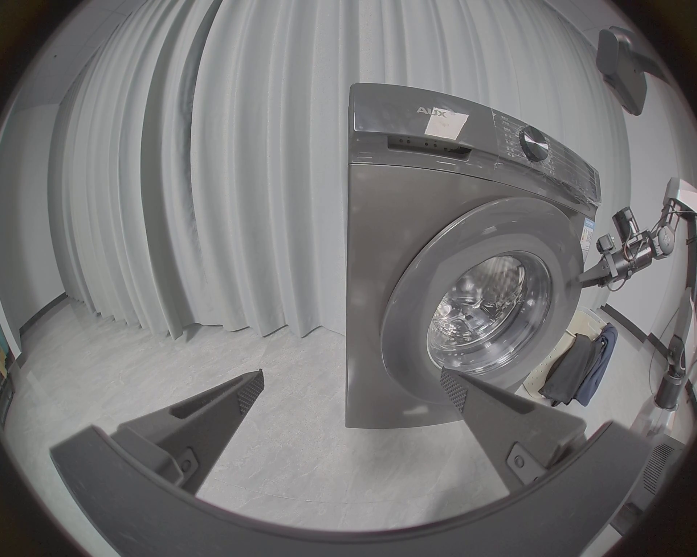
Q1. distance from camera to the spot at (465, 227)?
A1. About 22.2 centimeters.

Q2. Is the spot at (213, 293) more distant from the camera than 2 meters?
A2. no

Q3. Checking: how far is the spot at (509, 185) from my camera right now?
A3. It's about 21.5 centimeters away.

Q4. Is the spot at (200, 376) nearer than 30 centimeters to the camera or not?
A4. no

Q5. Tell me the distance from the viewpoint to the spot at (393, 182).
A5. Maybe 23.2 centimeters.

